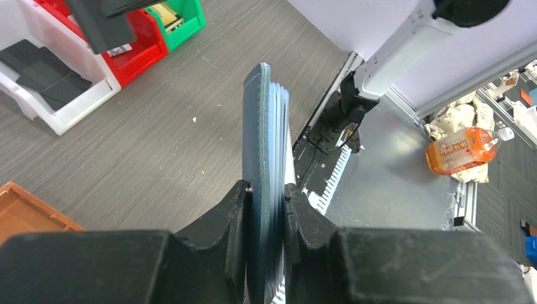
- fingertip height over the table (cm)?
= 33.8
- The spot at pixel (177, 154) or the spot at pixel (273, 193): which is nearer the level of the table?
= spot at pixel (177, 154)
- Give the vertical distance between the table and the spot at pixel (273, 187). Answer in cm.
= 36.8
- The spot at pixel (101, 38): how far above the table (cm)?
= 18.9
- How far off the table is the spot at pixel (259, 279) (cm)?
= 35.9
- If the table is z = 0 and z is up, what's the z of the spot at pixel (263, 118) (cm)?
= 37.8
